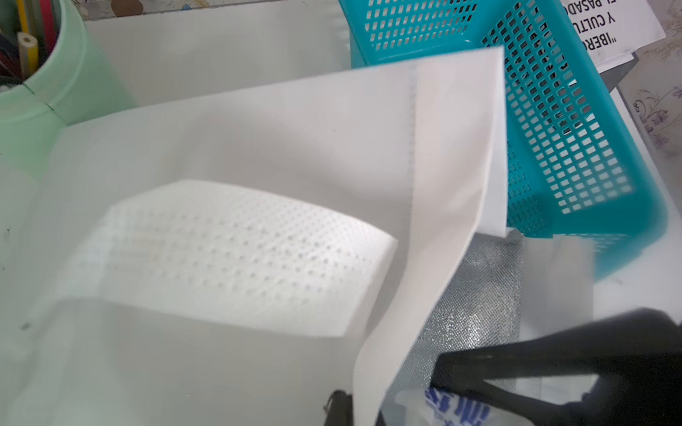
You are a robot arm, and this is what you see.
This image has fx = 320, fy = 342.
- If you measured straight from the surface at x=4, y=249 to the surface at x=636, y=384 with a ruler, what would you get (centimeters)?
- As the crow flies, the surface at x=4, y=249 to the surface at x=636, y=384 is 43.7 centimeters.
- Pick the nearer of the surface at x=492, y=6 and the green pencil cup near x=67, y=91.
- Of the two, the surface at x=492, y=6 and the green pencil cup near x=67, y=91, the one nearest the camera is the green pencil cup near x=67, y=91.
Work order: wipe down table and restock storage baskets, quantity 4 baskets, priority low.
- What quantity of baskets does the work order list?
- 4 baskets
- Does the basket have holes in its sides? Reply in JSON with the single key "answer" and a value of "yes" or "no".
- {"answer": "yes"}
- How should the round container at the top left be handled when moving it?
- Keep it upright so that its contents don't spill out.
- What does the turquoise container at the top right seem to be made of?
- Plastic
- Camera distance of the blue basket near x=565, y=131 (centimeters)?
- In this image, the depth of the blue basket near x=565, y=131 is roughly 38.4 centimeters.
